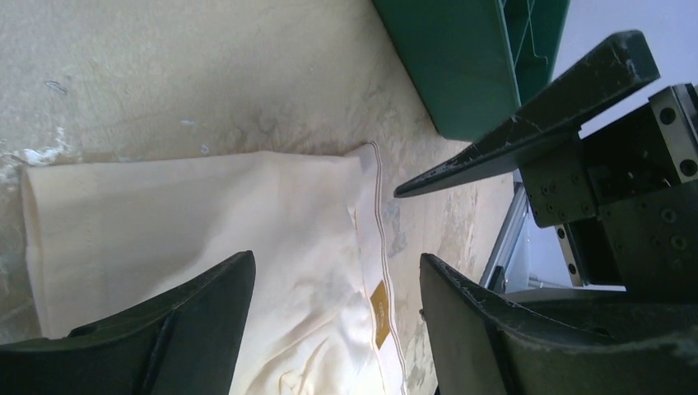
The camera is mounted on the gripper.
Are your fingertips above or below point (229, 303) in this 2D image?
Above

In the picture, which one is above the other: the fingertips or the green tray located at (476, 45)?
The green tray located at (476, 45)

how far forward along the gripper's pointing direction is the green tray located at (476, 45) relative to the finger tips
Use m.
0.132m

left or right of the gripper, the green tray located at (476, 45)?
Right

